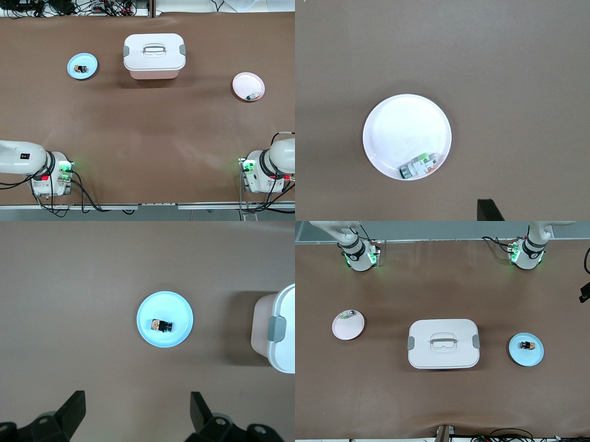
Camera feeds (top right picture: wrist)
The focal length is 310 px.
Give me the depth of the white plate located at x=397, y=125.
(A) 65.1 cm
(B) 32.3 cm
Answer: (A) 65.1 cm
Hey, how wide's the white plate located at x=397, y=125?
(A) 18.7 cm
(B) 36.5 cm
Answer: (A) 18.7 cm
